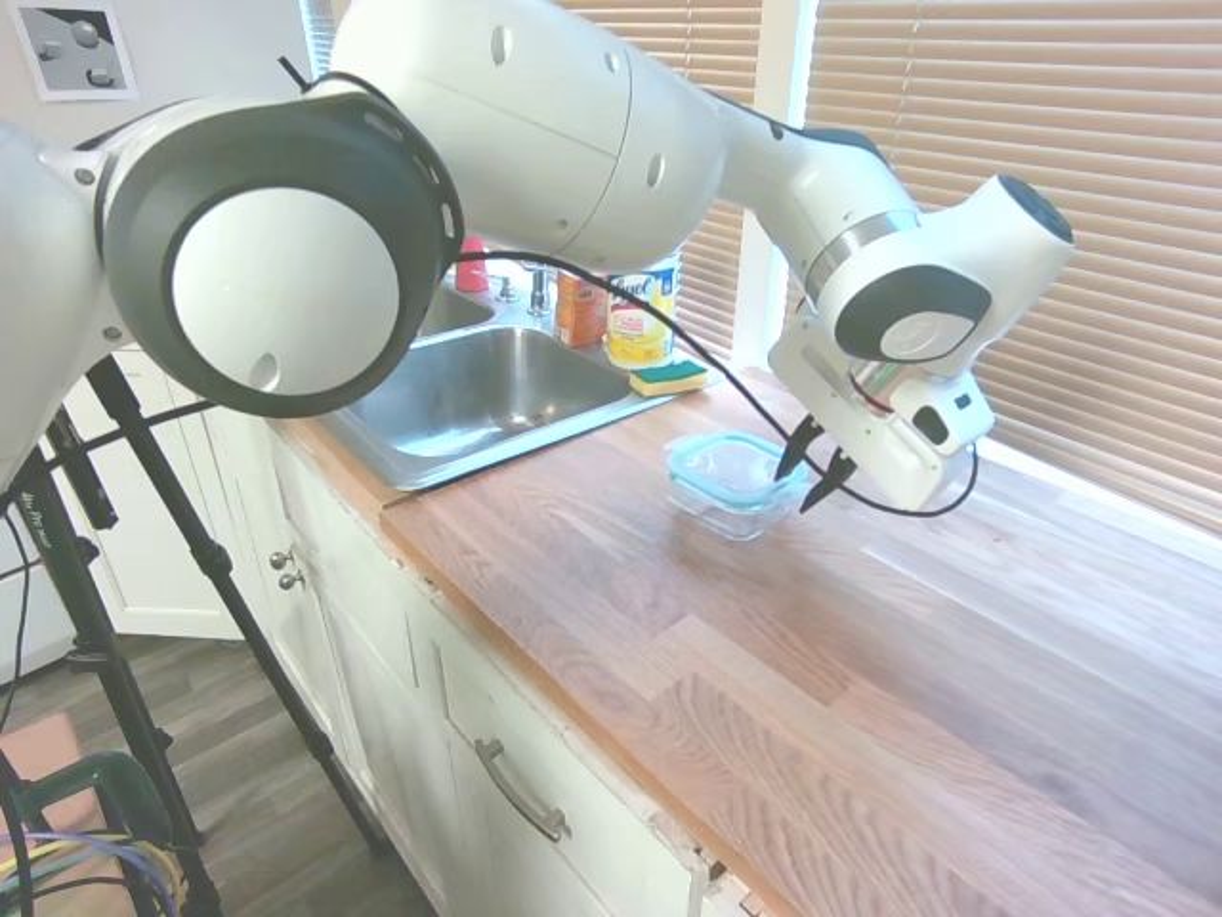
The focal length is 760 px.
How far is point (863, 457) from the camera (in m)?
0.659
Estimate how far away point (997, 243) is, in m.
0.484
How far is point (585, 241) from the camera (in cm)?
35.3
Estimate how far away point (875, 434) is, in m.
0.643
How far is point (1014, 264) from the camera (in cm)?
49.3
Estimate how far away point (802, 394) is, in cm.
69.3
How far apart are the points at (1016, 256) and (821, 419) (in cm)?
22.9
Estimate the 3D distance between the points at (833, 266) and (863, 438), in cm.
20.4
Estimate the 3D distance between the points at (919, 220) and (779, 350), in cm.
22.2
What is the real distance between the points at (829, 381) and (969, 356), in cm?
12.7
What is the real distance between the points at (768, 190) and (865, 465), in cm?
26.0
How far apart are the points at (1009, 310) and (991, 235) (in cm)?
6.5
